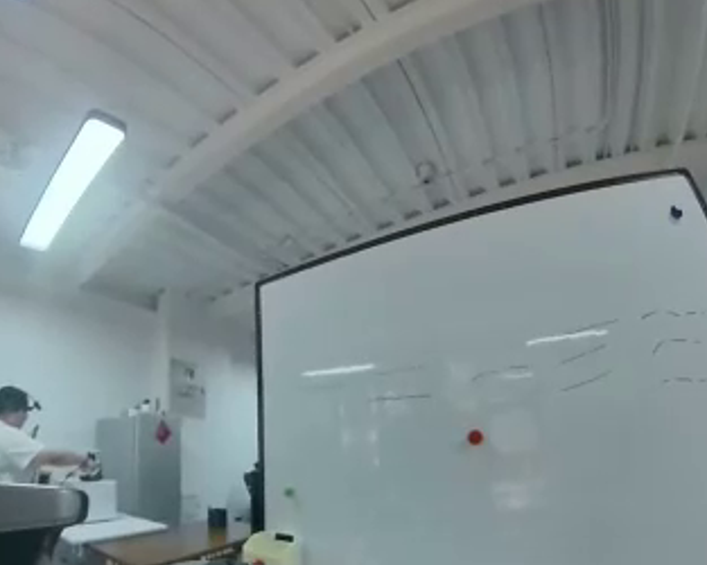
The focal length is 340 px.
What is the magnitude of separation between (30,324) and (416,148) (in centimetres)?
355.6

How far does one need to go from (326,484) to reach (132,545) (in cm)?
133.9

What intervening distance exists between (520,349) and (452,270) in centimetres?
26.0

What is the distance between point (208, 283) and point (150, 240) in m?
1.04

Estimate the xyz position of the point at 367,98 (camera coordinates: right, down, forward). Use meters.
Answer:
(0.132, -1.148, 2.223)

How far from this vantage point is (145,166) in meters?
2.21

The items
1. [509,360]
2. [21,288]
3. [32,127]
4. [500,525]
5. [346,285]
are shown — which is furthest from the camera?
[21,288]

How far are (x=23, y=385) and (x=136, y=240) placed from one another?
5.674 ft

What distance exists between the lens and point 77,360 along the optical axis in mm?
2502

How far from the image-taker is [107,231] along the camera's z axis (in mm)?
2600

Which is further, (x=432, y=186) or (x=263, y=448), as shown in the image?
(x=432, y=186)

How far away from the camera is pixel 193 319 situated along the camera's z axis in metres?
3.96

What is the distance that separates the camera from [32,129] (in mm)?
1596

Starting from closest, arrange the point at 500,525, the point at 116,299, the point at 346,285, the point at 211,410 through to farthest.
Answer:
the point at 500,525 < the point at 346,285 < the point at 116,299 < the point at 211,410

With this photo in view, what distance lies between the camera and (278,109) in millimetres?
1908

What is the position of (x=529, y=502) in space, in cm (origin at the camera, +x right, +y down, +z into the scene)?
(41.9, 43.6, 66.2)

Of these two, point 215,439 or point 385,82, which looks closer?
point 385,82

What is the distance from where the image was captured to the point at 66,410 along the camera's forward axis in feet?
7.17

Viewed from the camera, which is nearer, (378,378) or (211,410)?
(378,378)

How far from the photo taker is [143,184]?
234.6cm

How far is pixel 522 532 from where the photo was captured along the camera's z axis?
0.64 m

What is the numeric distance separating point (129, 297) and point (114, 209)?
53.80 inches

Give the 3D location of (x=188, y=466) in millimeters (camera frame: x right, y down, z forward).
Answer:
(-1693, 1943, 2994)
